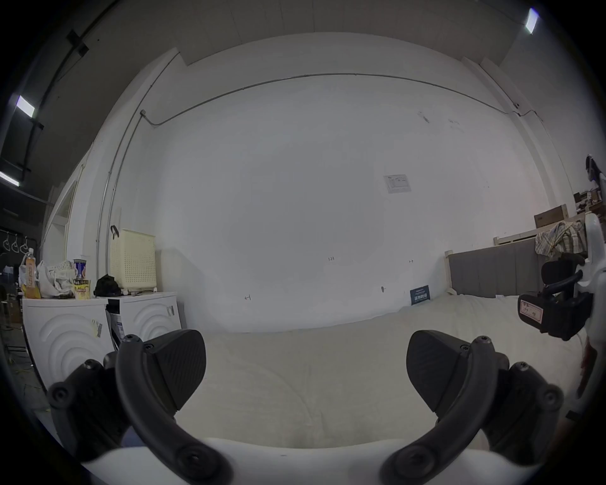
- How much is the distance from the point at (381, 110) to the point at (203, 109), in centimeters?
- ~215 centimeters
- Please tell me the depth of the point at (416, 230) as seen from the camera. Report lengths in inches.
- ~49 inches
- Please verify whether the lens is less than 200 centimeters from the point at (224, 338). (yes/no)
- yes
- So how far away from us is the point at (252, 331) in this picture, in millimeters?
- ~1219 millimeters
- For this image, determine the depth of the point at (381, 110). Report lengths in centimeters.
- ~146 centimeters
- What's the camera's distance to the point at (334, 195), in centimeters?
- ~134 centimeters
